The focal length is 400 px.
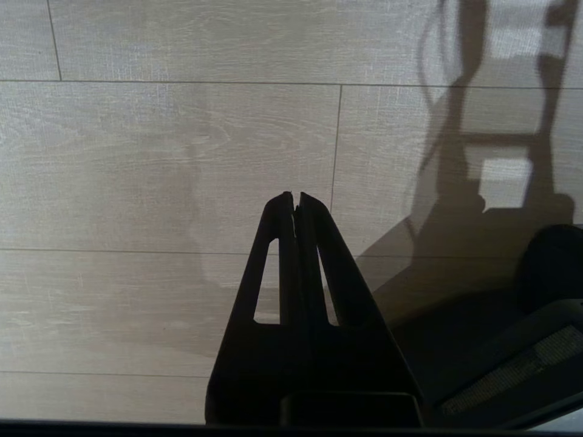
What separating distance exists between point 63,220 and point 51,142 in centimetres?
9.1

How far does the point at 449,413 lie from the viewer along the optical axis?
1.025 ft

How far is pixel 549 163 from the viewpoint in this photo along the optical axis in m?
0.452

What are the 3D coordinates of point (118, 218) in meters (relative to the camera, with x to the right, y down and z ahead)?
(-0.204, 0.000, 0.450)

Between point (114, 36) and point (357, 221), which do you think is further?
point (357, 221)

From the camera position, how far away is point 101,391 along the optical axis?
54.7 cm

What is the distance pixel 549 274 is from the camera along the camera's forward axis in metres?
0.441

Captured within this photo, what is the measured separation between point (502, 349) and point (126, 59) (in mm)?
427

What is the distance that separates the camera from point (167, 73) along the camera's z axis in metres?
0.393

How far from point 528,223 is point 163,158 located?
424 mm

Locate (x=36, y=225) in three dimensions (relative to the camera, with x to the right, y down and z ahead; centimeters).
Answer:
(-30.4, 0.8, 44.7)

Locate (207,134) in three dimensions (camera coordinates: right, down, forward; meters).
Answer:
(-0.090, -0.090, 0.419)

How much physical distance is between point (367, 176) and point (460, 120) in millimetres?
110

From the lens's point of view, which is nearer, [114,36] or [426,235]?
[114,36]

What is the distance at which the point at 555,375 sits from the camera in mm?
277

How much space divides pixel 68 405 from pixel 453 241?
58.1 centimetres

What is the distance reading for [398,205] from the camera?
0.462 meters

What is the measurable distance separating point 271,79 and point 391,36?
12.3 cm

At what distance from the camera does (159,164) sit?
0.428m

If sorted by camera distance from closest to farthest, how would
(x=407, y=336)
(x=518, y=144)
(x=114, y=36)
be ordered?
(x=114, y=36) → (x=518, y=144) → (x=407, y=336)

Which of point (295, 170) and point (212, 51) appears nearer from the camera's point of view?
point (212, 51)

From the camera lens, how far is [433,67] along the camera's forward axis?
1.334 feet

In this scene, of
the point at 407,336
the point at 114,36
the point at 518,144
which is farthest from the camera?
the point at 407,336
